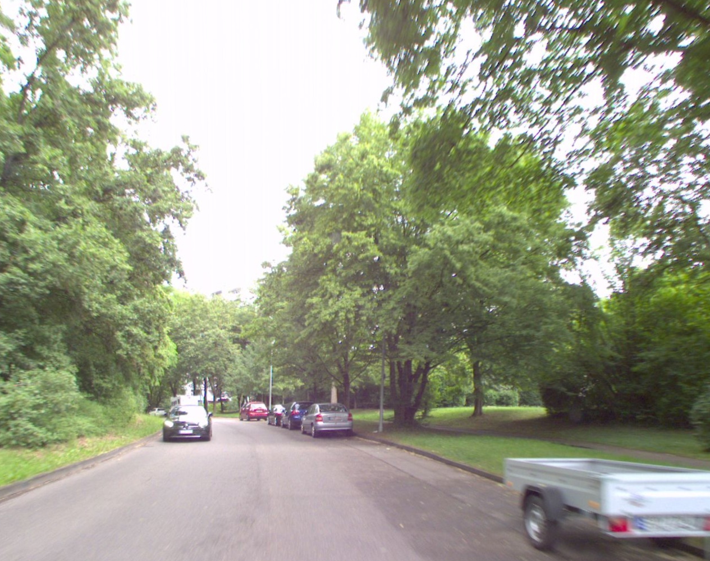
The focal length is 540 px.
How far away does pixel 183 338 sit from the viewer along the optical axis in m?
66.8

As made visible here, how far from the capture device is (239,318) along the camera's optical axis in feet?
252

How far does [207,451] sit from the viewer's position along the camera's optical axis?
619 inches

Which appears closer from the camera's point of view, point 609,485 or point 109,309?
point 609,485

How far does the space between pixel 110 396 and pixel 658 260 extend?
2431cm

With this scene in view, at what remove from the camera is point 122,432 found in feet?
66.4

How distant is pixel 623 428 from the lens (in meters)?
21.2

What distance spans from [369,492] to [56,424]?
10635 millimetres

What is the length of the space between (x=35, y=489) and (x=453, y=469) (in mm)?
8048

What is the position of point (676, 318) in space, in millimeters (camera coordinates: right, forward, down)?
(12570, 22834, 1647)

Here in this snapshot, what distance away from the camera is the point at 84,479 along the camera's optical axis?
9616mm

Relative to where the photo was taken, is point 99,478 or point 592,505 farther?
point 99,478

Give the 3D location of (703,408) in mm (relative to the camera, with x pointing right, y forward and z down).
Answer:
(9312, 15153, 3475)

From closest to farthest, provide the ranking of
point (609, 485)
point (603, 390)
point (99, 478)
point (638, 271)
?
1. point (609, 485)
2. point (99, 478)
3. point (638, 271)
4. point (603, 390)

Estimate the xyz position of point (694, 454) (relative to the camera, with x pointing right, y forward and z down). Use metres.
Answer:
(9.00, 14.74, 4.61)

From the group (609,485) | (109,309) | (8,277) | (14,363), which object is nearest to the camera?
(609,485)

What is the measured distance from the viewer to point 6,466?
8.99m

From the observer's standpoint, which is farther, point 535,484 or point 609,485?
point 535,484

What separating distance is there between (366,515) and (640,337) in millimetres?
22261

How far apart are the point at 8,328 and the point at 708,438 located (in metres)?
19.9

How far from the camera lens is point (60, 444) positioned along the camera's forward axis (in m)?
13.7

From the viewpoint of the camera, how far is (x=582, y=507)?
5.05m

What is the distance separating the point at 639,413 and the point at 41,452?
71.8 feet
